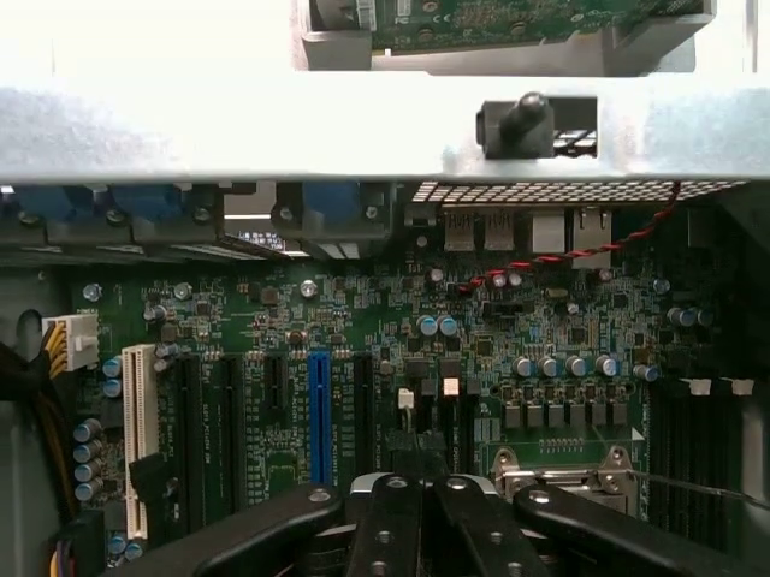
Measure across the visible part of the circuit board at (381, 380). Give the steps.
Real span ≈ 27.2 cm
Edge pixels: (158, 400), (708, 353)
Span in pixels = √((708 − 158)² + (400 − 353)²) = 552 px
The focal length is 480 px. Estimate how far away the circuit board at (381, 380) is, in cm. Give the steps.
Depth = focal length × real span / span in pixels = 480 × 27.2 / 552 = 23.7 cm
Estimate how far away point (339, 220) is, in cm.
11.7
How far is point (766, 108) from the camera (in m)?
0.076
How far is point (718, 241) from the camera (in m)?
0.234
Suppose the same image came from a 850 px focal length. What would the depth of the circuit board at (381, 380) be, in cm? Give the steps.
Depth = focal length × real span / span in pixels = 850 × 27.2 / 552 = 41.9 cm
